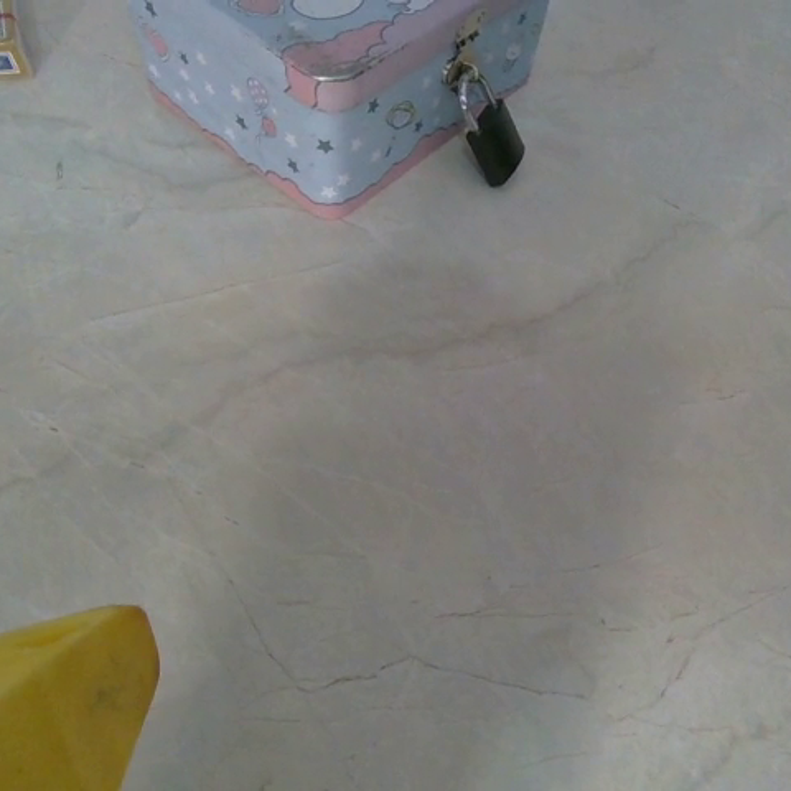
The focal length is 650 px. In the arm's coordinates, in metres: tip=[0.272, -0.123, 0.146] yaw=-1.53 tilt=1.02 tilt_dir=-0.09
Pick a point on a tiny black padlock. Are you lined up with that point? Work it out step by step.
Tiny black padlock: pixel (493, 139)
Going straight down, the gripper lands at: (395, 725)
Gap right in the image ≈ 0.030 m
Gap up in the image ≈ 0.246 m
Image right, in the arm's axes = (cos(yaw), sin(yaw)) = (cos(-1.53), sin(-1.53)) = (0.041, -0.999)
Image up, in the arm's axes = (-sin(yaw), cos(yaw)) = (0.999, 0.041)
Move = gap right · image right + gap up · image up = 0.030 · (0.041, -0.999) + 0.246 · (0.999, 0.041) = (0.247, -0.020) m
New position = tip + move = (0.272, -0.123) + (0.247, -0.020) = (0.519, -0.143) m
Distance to move = √(0.247² + (-0.020)²) = 0.248 m
Lined up (within 0.02 m)? 0.248 ≥ 0.02, so no
